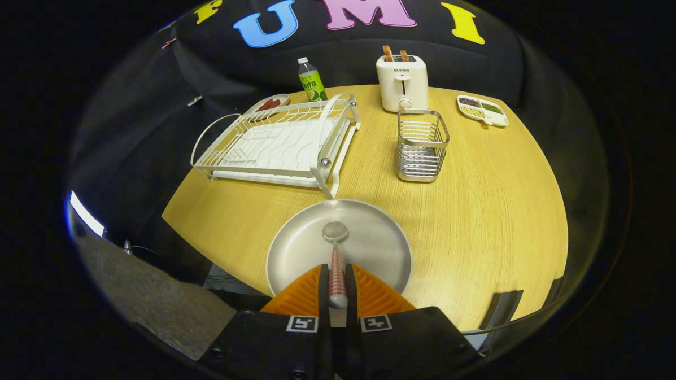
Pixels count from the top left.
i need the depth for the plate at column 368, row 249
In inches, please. 8.7 inches.
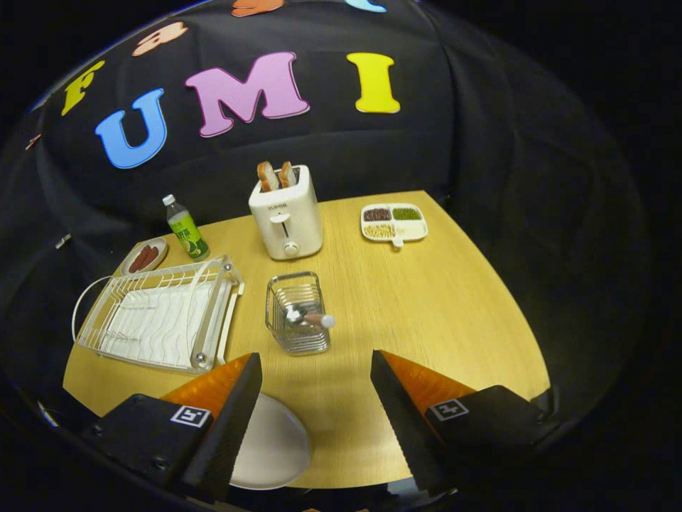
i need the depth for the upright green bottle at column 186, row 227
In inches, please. 17.9 inches.
